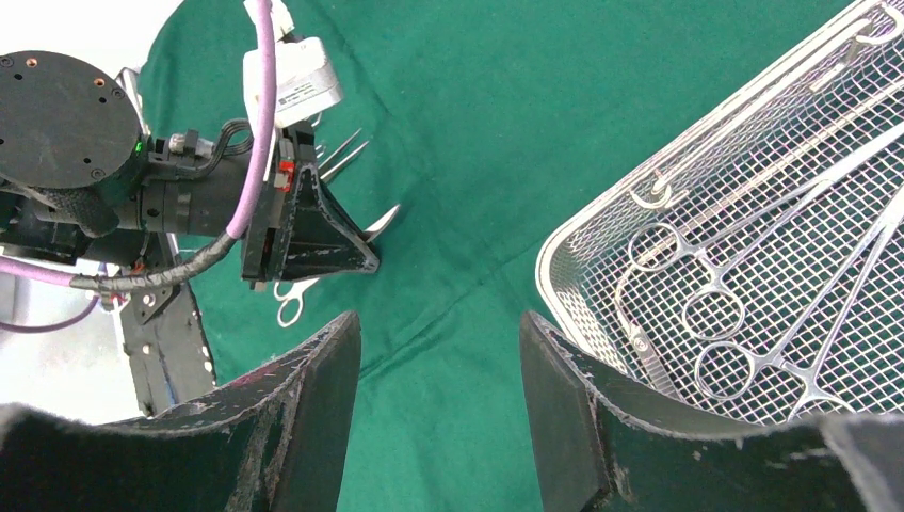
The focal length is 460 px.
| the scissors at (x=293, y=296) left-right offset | 139mm to the left. |
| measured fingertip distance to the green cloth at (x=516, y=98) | 247mm. |
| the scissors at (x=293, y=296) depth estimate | 415mm. |
